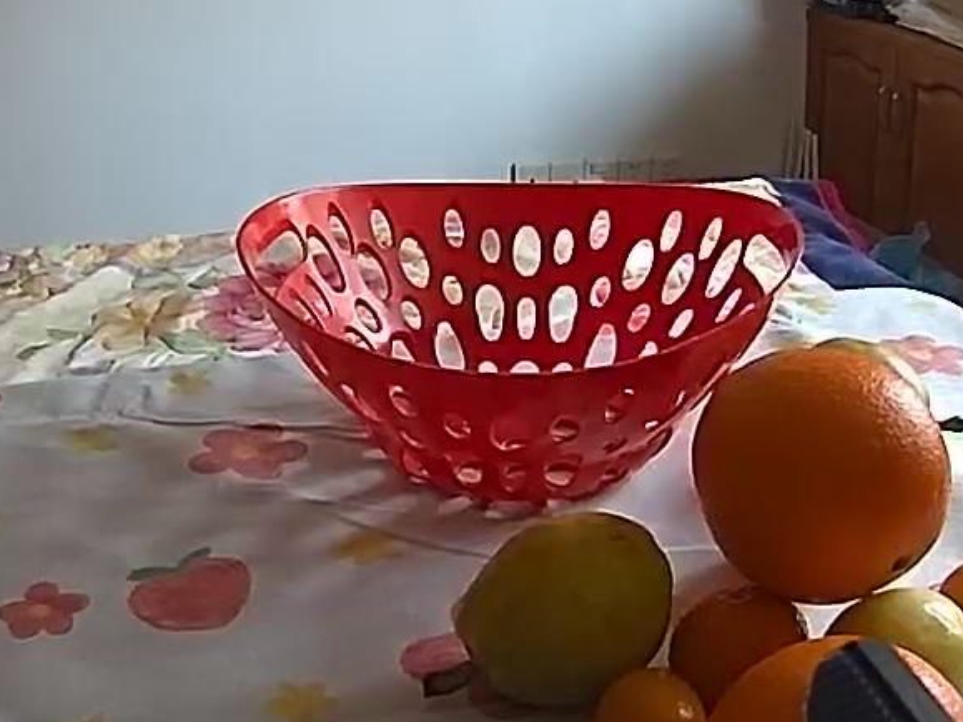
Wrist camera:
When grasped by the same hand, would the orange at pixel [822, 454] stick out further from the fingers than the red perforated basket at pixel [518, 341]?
No.
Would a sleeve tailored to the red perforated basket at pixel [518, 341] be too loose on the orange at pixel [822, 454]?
Yes.
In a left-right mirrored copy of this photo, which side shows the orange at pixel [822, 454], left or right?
Left.
